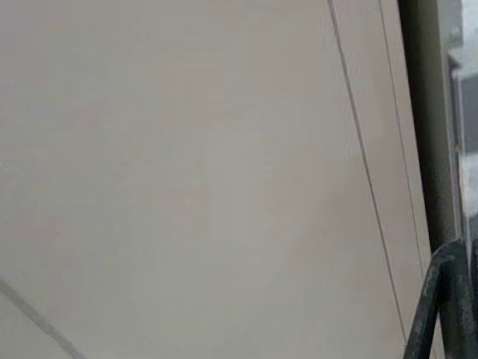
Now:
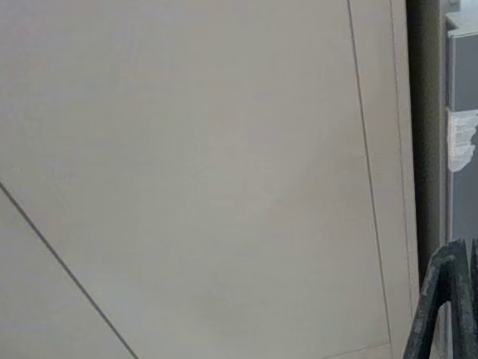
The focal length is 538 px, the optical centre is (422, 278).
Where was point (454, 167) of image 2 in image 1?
[469, 209]
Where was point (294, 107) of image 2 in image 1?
[291, 163]
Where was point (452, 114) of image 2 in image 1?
[463, 156]
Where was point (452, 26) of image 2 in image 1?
[456, 64]
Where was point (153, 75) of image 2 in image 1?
[135, 147]
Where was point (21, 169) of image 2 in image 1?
[7, 256]
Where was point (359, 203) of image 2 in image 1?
[370, 251]
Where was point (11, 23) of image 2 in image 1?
out of view
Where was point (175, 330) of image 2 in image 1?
out of view
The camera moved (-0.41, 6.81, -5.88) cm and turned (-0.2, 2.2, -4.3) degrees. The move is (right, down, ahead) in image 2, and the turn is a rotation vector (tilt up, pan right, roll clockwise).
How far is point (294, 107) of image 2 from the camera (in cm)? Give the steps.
Same point in image 1: (291, 163)
Lens distortion: small
Without the rotation = (291, 163) rotated by (0.2, -2.2, 4.3) degrees = (278, 150)
Parallax in y = 150 − 107 = 43 px
Pixels from centre = 150 − 278 = -128 px
Depth = (focal length × move down − pixels from centre × move ahead) / parallax = (538 × 6.81 − (-128) × (-5.88)) / 43 = (3663.78 − 752.64) / 43 = 2911.14 / 43 = 67.7 cm
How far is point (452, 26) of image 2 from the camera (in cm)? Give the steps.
Same point in image 1: (456, 64)
Lens distortion: small
Without the rotation = (456, 64) rotated by (0.2, -2.2, 4.3) degrees = (451, 65)
Parallax in y = 65 − 26 = 39 px
Pixels from centre = 65 − 278 = -213 px
Depth = (focal length × move down − pixels from centre × move ahead) / parallax = (538 × 6.81 − (-213) × (-5.88)) / 39 = (3663.78 − 1252.44) / 39 = 2411.34 / 39 = 61.8 cm
